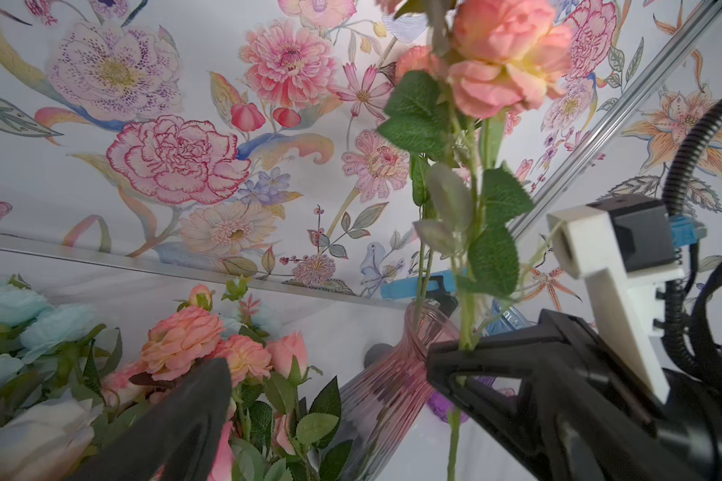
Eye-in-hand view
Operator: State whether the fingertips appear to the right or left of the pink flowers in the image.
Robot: Right.
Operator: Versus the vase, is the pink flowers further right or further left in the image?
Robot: Left.
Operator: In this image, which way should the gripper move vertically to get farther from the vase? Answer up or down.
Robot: Up.
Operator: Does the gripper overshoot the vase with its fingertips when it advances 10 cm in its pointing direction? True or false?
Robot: False.
